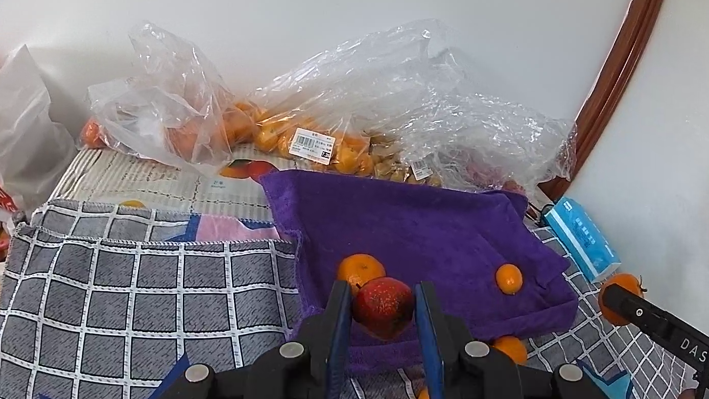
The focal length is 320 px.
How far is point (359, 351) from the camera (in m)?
0.191
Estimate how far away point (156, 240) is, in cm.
22.4
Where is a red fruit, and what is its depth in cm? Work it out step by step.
Pixel: (383, 306)
Edges: (362, 285), (406, 326)
Size in pixels = sqrt((406 - 362)^2 + (326 - 285)^2) = 60 px
Real size: about 2.3 cm
Distance from the camera = focal length * real size / size in pixels = 320 * 2.3 / 60 = 12.3 cm
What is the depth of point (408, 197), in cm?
39.0
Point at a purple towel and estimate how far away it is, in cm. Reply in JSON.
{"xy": [451, 239], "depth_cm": 38.8}
